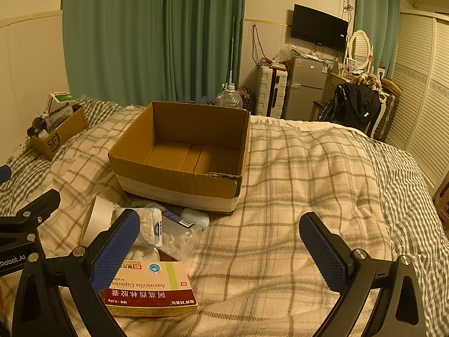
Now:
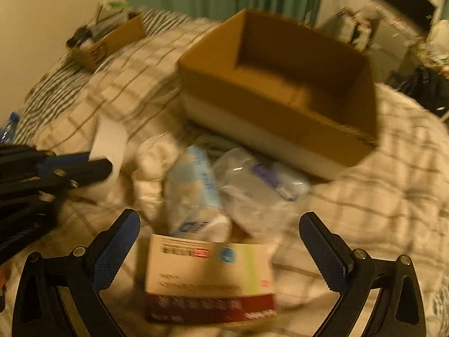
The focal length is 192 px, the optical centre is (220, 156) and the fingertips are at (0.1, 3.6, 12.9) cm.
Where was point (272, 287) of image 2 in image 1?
[190, 285]
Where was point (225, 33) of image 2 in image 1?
[140, 125]
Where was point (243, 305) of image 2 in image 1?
[168, 295]
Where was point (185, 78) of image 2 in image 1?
[115, 164]
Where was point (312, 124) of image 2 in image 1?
[190, 177]
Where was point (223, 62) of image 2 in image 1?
[141, 147]
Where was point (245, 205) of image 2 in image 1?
[164, 238]
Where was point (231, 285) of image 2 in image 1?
[158, 284]
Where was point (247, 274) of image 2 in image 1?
[169, 278]
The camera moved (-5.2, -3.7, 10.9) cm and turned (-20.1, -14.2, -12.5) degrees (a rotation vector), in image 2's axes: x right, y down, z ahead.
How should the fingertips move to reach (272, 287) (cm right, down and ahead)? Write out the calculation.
Match in image 1: (190, 285)
Lens distortion: noticeable, but triangulation still works here
Without the rotation = (190, 285) rotated by (20.1, 14.2, 12.5) degrees = (223, 199)
Shift in y = 199 - 287 = -88 px
Pixels from centre = 199 - 156 = 43 px
Depth = (focal length · move down - pixels from centre · move ahead) / shift = (192 · (-3.7) - 43 · 10.9) / (-88) = (-710.4 - 468.7) / (-88) = -1179.1 / (-88) = 13.4 cm
Right of the camera ≈ 4.5 cm
Down from the camera ≈ 11.3 cm
Offset = (right, down, depth) - fingertips = (4.5, 11.3, 13.4) - (0.1, 3.6, 12.9) = (4.4, 7.7, 0.5) cm
Between the fingers? no
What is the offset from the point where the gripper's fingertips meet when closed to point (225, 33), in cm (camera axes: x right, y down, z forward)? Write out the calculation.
Match in image 1: (140, 125)
Lens distortion: too large to triangulate
Estimated depth ≈ 22.7 cm
Right of the camera ≈ 0.6 cm
Down from the camera ≈ -17.0 cm
Offset = (right, down, depth) - fingertips = (0.6, -17.0, 22.7) - (0.1, 3.6, 12.9) = (0.5, -20.6, 9.8) cm
Between the fingers? no
